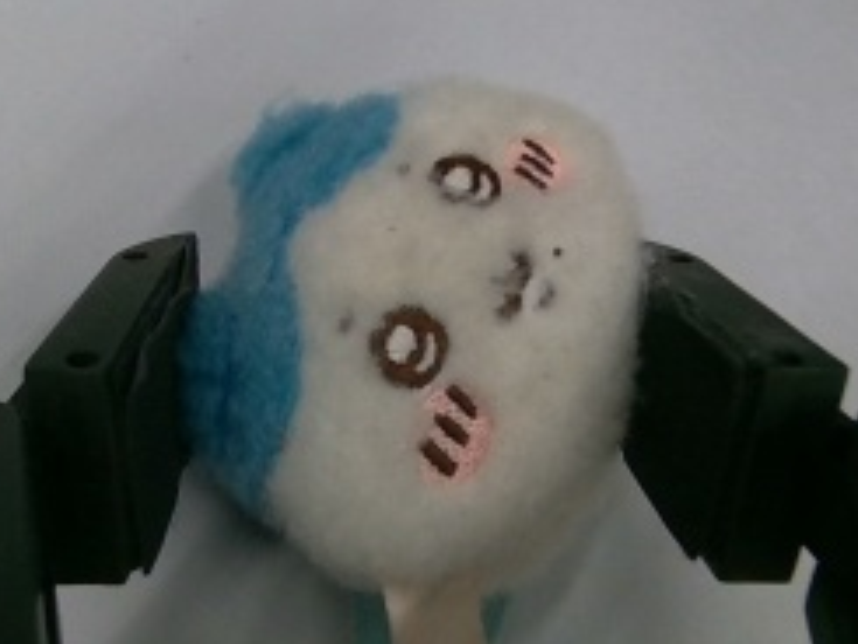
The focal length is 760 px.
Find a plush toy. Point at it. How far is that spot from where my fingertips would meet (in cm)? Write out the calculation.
Where the fingertips would meet: at (418, 301), depth ≈ 11.2 cm
Plush toy: at (421, 330), depth ≈ 7.9 cm
Forward = object depth − fingertip depth = 7.9 − 11.2 = -3.3 cm
Right of the fingertips ≈ -0.2 cm
Down from the fingertips ≈ 0.3 cm
Total distance = √(forward² + right² + down²) = √((-3.3)² + (-0.2)² + 0.3²) = 3.3 cm
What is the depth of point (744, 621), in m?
0.10
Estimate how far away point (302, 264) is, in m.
0.07
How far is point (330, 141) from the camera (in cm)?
8.1
